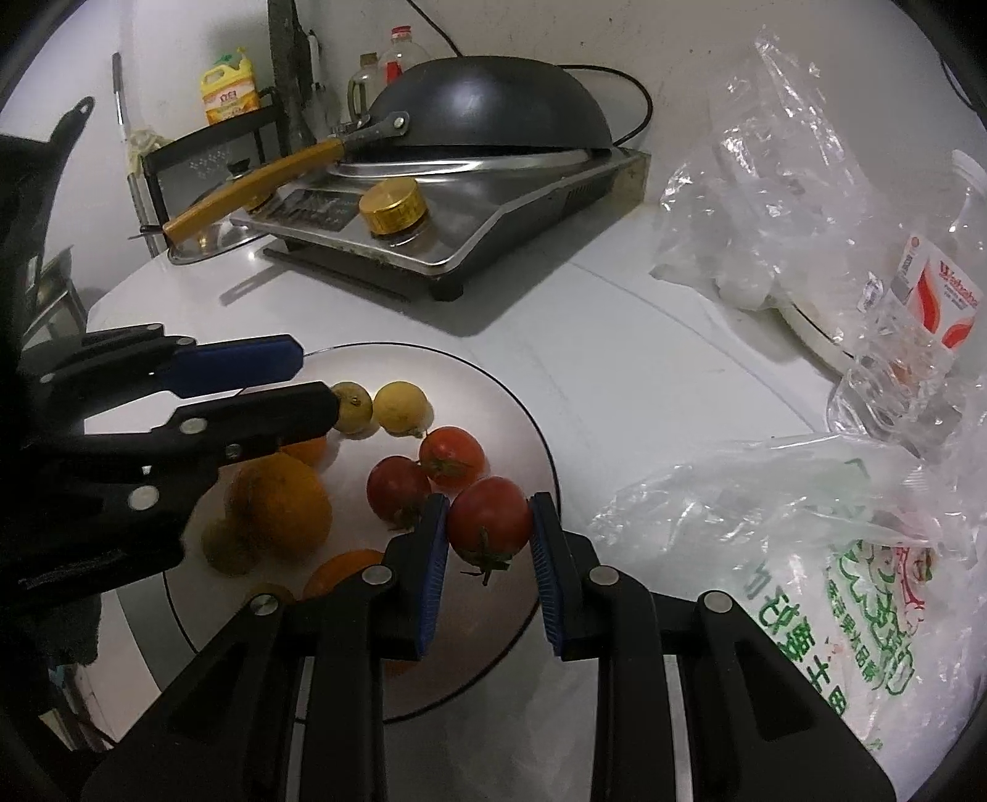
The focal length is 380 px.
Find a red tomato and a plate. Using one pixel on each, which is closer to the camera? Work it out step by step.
Red tomato: pixel (450, 455), depth: about 14.7 cm
Plate: pixel (481, 622), depth: about 11.6 cm
Comparison: 11.6 < 14.7
Closer to the camera: plate
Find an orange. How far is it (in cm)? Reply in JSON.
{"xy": [344, 564], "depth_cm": 10.7}
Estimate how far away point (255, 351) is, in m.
0.120
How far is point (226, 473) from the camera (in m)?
0.156
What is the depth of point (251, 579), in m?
0.128
